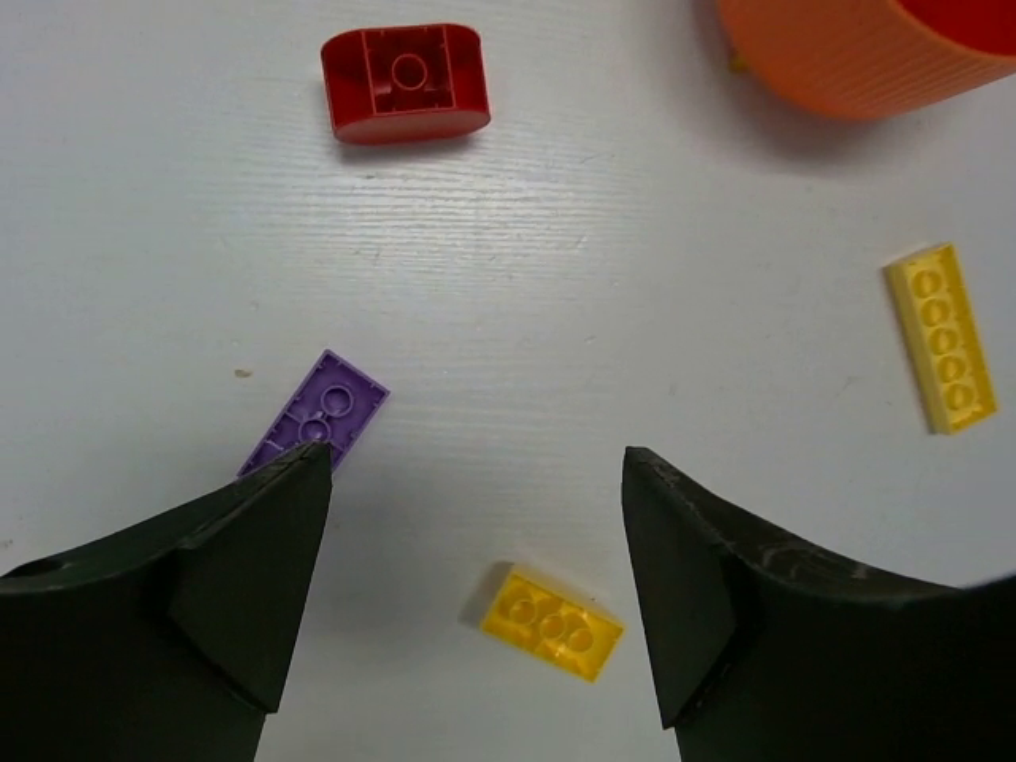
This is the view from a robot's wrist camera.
Input: Find the true width of the small yellow plastic brick at (926, 281).
[A] 5.8 cm [B] 3.5 cm [C] 2.2 cm
Output: [B] 3.5 cm
Input: What's the overall length of the small yellow plastic brick at (926, 281)?
[A] 4.6 cm [B] 6.7 cm [C] 9.7 cm [D] 3.2 cm
Output: [C] 9.7 cm
